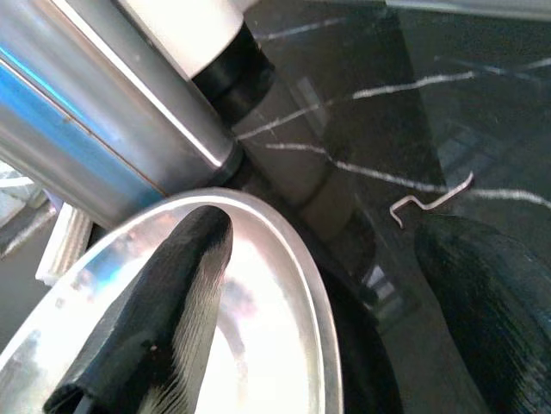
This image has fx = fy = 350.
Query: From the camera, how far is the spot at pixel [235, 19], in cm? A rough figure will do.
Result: About 31 cm.
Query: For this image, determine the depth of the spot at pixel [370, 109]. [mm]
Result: Looks like 207 mm.
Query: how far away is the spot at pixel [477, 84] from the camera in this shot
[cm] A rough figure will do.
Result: 18 cm.
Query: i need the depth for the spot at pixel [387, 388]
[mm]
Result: That's 112 mm.
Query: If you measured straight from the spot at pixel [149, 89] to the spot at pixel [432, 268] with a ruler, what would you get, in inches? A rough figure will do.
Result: That's roughly 7 in.
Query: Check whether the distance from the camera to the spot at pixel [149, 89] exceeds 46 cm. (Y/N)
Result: N.
